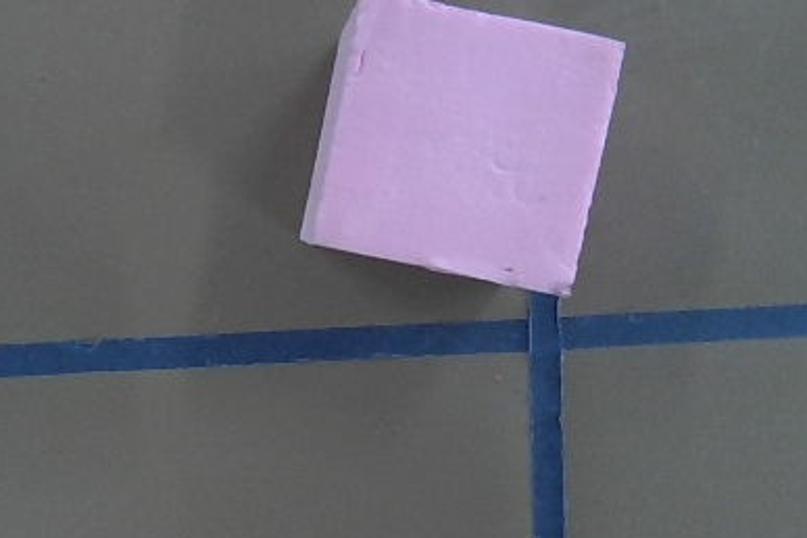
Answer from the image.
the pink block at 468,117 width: 0.063 m
